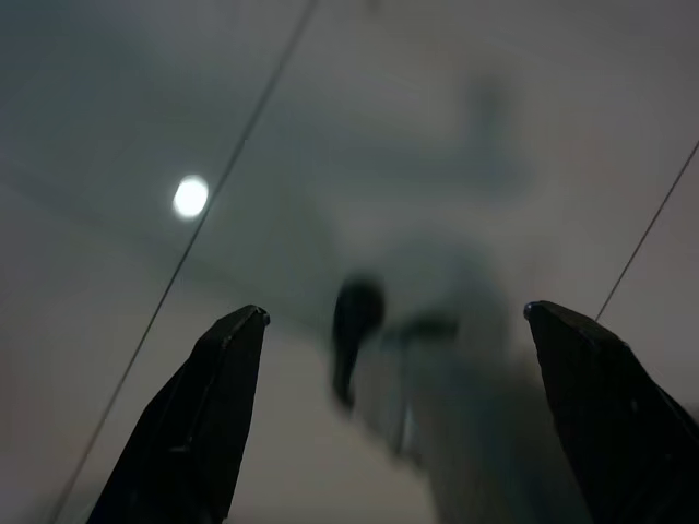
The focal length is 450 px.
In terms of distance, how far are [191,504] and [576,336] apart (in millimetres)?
80

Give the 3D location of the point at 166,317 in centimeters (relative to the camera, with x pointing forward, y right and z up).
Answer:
(62.2, -26.2, -7.9)

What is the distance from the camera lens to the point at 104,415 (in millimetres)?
617

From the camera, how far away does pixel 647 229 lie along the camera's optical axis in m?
0.756

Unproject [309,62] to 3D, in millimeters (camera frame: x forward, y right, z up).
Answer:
(635, -63, 284)

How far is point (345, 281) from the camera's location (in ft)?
2.150

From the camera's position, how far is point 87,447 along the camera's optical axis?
0.618 metres

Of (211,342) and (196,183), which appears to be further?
(196,183)

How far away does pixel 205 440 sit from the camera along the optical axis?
0.076m

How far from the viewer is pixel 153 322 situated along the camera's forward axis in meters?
0.621

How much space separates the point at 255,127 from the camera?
63.3 centimetres

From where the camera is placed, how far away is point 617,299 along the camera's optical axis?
740 millimetres

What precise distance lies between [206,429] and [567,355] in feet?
0.248

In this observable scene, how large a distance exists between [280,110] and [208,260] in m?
0.237

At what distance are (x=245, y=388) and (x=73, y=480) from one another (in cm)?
69.8

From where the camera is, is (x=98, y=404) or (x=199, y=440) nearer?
(x=199, y=440)

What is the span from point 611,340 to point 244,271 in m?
0.586

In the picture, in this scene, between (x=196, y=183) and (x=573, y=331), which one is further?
(x=196, y=183)

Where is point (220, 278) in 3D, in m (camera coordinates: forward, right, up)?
(0.630, -0.189, -0.025)

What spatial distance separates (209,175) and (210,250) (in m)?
0.107

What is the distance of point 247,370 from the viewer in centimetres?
10.1
